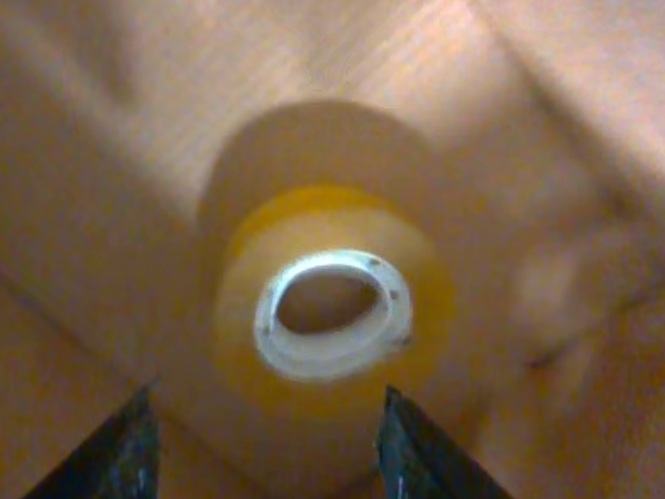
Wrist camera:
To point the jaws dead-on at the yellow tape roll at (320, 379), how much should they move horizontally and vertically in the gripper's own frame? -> 0.013 metres to the right, 0.029 metres down
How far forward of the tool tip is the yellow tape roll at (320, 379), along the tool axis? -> about 0.044 metres
